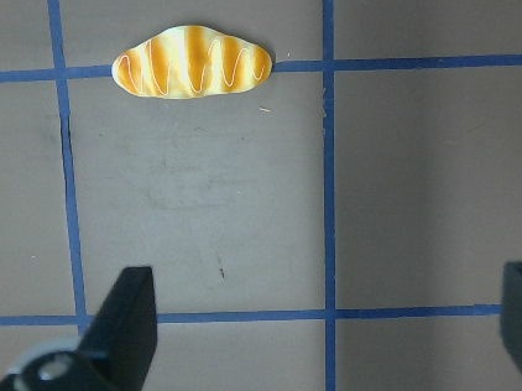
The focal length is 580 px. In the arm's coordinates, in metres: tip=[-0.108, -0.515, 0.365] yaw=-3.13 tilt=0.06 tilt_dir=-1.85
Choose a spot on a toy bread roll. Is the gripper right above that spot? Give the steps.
Toy bread roll: at (192, 63)
Where the gripper would land: (303, 117)
Gap right in the image ≈ -0.092 m
Gap up in the image ≈ 0.050 m
Image right, in the arm's axes = (cos(yaw), sin(yaw)) = (cos(-3.13), sin(-3.13)) = (-1.000, -0.012)
Image up, in the arm's axes = (-sin(yaw), cos(yaw)) = (0.012, -1.000)
Move = gap right × image right + gap up × image up = -0.092 × (-1.000, -0.012) + 0.050 × (0.012, -1.000) = (0.093, -0.049) m
Target = tip + move = (-0.108, -0.515) + (0.093, -0.049) = (-0.015, -0.564) m
Distance to move = √(0.093² + (-0.049)²) = 0.105 m
Lined up (within 0.02 m)? 0.105 ≥ 0.02, so no
